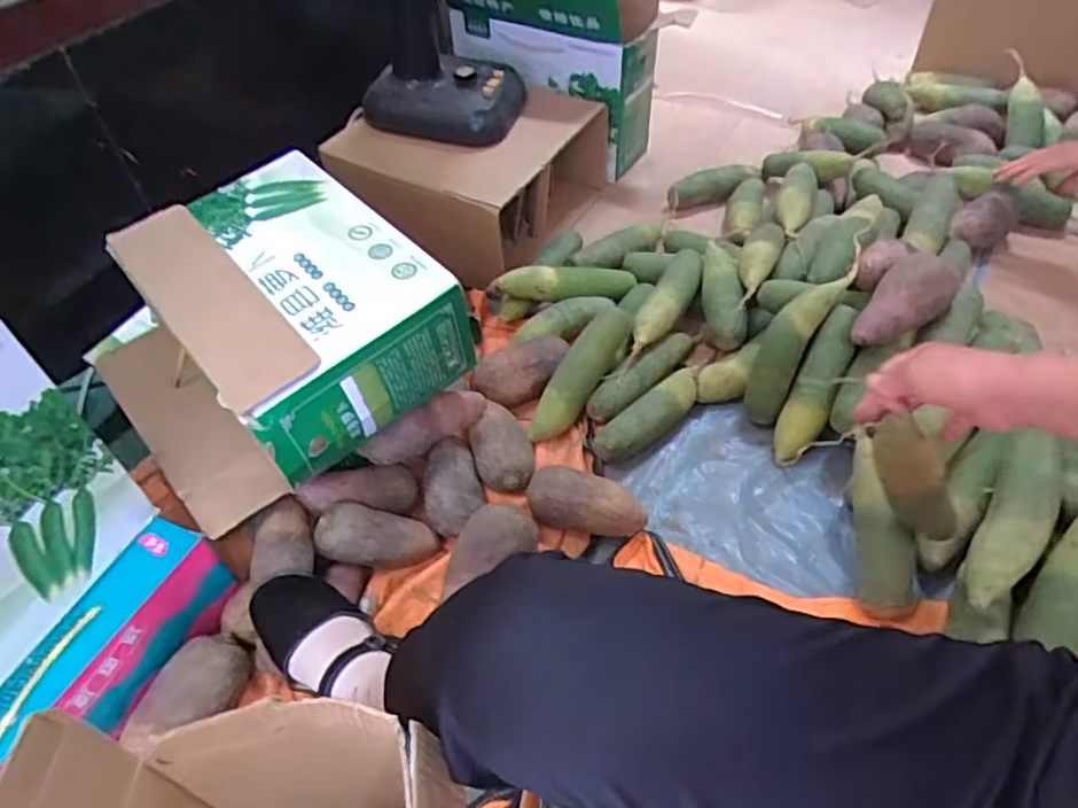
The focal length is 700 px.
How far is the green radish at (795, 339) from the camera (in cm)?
91.4
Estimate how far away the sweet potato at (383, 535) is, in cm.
79.8
